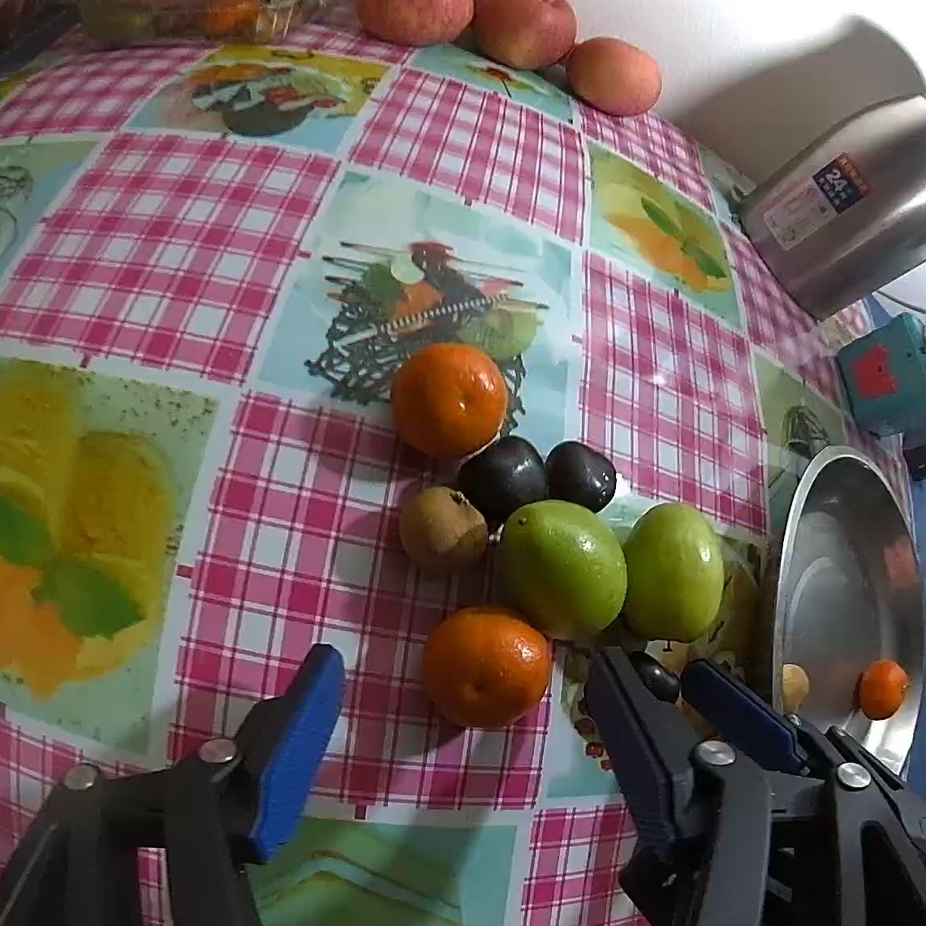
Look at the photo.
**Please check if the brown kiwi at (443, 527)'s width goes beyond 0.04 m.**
no

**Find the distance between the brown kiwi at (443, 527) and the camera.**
The brown kiwi at (443, 527) sits about 13.7 cm away.

